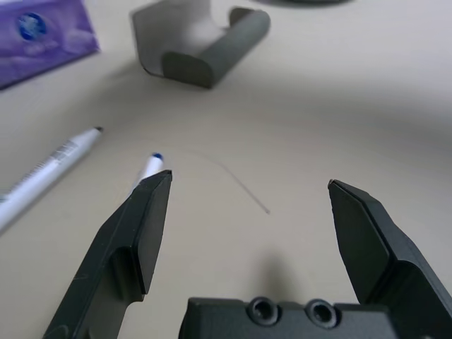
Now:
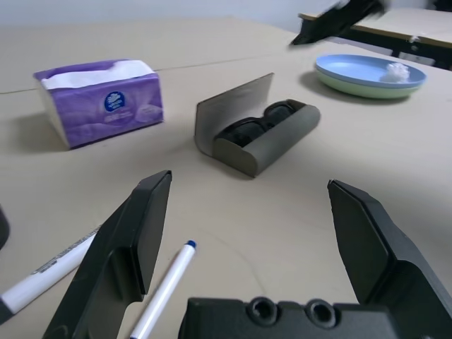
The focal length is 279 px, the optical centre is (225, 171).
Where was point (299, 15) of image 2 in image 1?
out of view
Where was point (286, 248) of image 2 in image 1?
[257, 145]
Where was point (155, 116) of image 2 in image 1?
[88, 45]
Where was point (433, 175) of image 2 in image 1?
[386, 60]
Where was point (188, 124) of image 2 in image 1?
[128, 49]
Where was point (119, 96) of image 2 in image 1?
[36, 20]
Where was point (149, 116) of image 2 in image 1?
[80, 45]
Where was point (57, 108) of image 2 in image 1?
out of view
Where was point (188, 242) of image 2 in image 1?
[153, 154]
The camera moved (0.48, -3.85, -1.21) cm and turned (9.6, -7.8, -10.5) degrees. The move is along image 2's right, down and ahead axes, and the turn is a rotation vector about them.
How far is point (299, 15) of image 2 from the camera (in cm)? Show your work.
Match in image 1: out of view, so can't triangulate
Estimated depth ≈ 133.9 cm
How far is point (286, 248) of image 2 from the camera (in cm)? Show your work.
Match in image 1: (257, 145)
Lens distortion: small
Corrected for the turn = (257, 145) rotated by (-9.6, 7.8, 10.5) degrees = (296, 202)
Shift in y = 202 - 248 = -46 px
Pixels from centre = 202 - 171 = 31 px
Depth = (focal length * move down - pixels from centre * move ahead) / shift = (279 * (-3.85) - 31 * (-1.21)) / (-46) = (-1074.15 - (-37.51)) / (-46) = -1036.64 / (-46) = 22.5 cm
